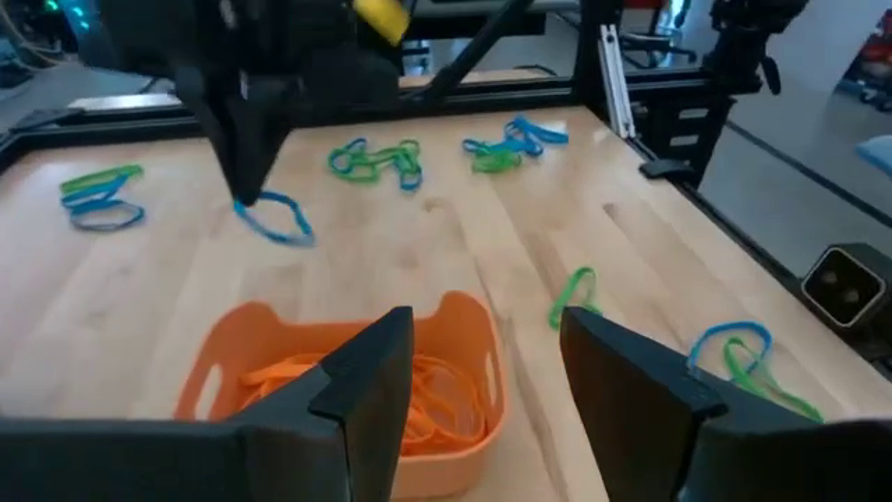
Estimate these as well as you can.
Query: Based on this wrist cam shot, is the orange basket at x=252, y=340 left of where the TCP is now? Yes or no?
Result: Yes
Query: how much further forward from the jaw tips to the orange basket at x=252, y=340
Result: About 13.6 centimeters
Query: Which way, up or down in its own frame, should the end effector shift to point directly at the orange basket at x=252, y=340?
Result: Down
